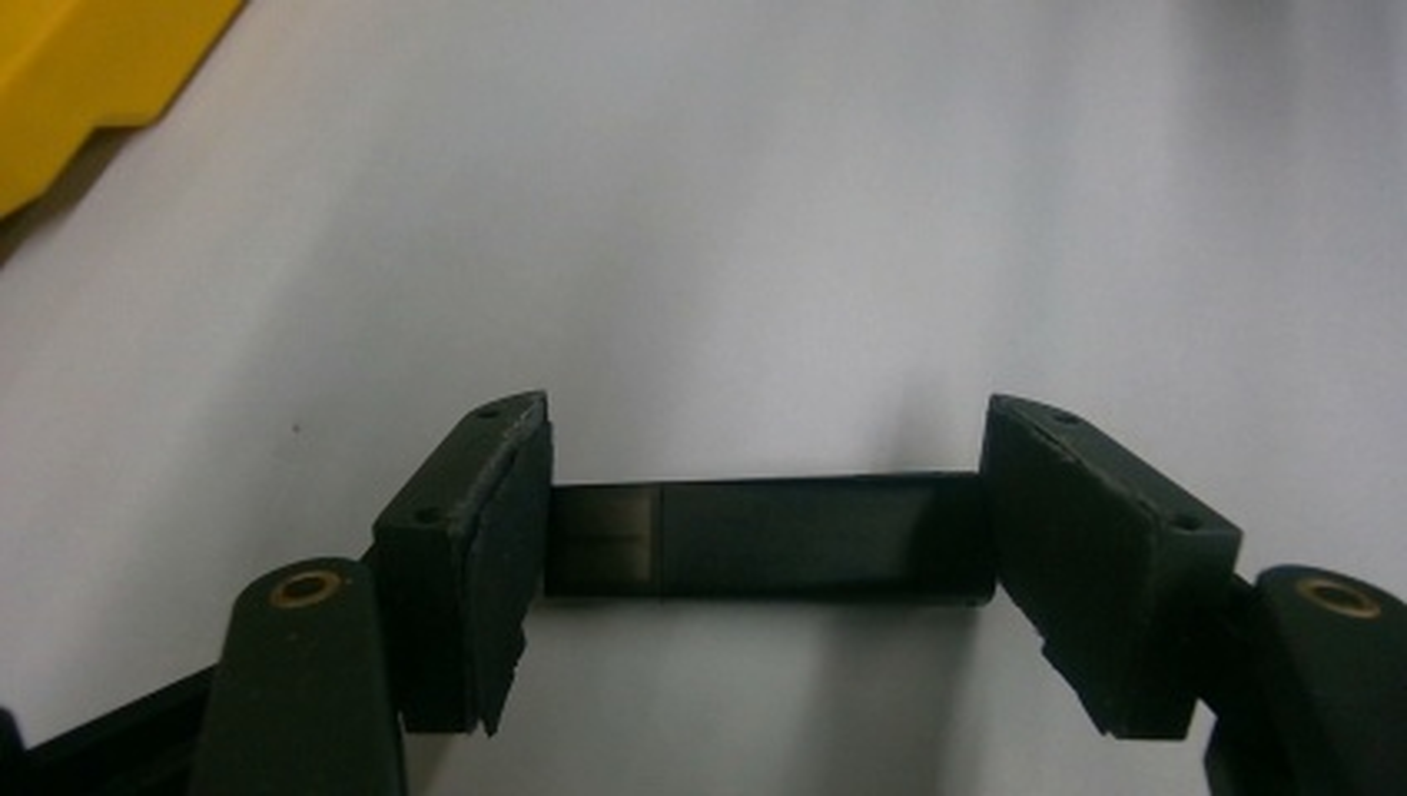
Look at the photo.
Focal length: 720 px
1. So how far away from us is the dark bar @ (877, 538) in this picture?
approx. 8.5 centimetres
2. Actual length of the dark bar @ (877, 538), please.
approx. 5.2 centimetres
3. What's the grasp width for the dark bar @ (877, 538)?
approx. 1.4 centimetres
